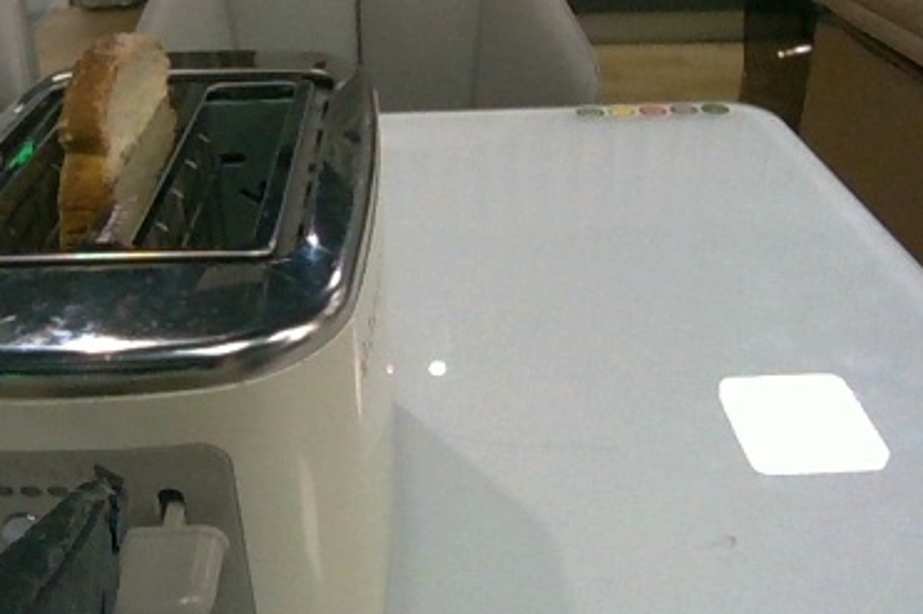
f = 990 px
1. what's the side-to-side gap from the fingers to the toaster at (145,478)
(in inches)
left by 3.0
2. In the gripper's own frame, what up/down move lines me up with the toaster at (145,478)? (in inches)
down by 4.2
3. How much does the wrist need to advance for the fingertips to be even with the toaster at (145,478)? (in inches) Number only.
4.7
